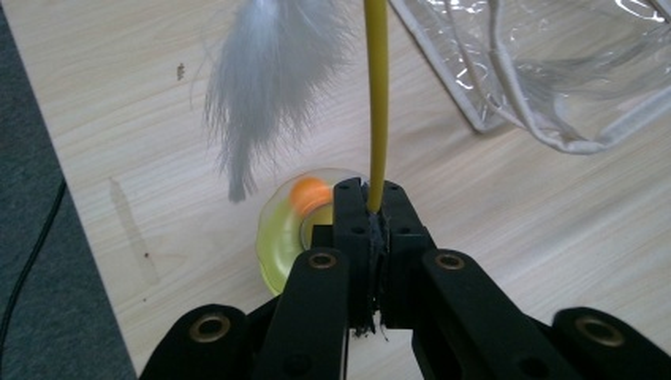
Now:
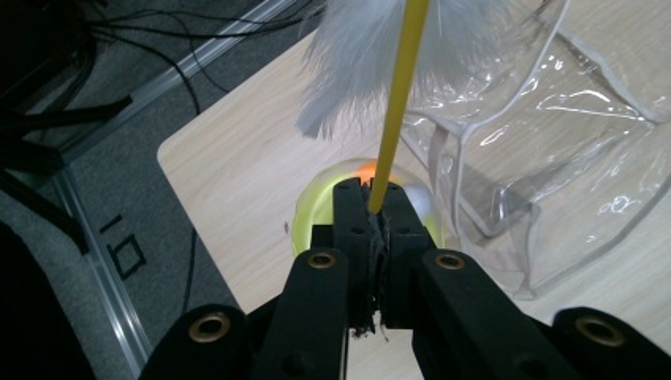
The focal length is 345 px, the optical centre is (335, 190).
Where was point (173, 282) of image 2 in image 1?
[22, 225]
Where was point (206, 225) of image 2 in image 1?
[39, 44]
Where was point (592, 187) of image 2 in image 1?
[611, 97]
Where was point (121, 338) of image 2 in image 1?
out of view
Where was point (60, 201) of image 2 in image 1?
out of view
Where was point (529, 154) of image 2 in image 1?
[540, 42]
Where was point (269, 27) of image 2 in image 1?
out of view
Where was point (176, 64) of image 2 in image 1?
out of view
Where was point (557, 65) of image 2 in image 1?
out of view
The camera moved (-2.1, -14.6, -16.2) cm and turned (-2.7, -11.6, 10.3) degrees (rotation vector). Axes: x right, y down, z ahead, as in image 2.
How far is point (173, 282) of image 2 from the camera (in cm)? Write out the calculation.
In image 1: (22, 225)
Lens distortion: small
Without the rotation = (22, 225) rotated by (2.7, 11.6, -10.3) degrees = (140, 247)
Shift in y = 247 − 282 = -35 px
Pixels from centre = 247 − 190 = 57 px
Depth = (focal length × move down − pixels from centre × move ahead) ÷ shift = (345 × (-14.6) − 57 × (-16.2)) ÷ (-35) = (-5037 − (-923.4)) ÷ (-35) = -4113.6 ÷ (-35) = 117.5 cm
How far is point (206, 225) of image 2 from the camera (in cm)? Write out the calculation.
In image 1: (39, 44)
Lens distortion: small
Without the rotation = (39, 44) rotated by (2.7, 11.6, -10.3) degrees = (121, 90)
Shift in y = 90 − 225 = -135 px
Pixels from centre = 90 − 190 = -100 px
Depth = (focal length × move down − pixels from centre × move ahead) ÷ shift = (345 × (-14.6) − (-100) × (-16.2)) ÷ (-135) = (-5037 − 1620) ÷ (-135) = -6657 ÷ (-135) = 49.3 cm
